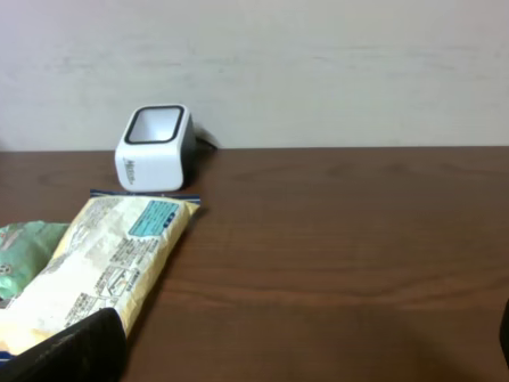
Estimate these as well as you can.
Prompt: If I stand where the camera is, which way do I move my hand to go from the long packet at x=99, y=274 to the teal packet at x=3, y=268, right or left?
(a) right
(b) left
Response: (b) left

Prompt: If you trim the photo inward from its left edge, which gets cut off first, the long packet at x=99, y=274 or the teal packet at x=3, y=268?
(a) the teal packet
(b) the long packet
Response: (a) the teal packet

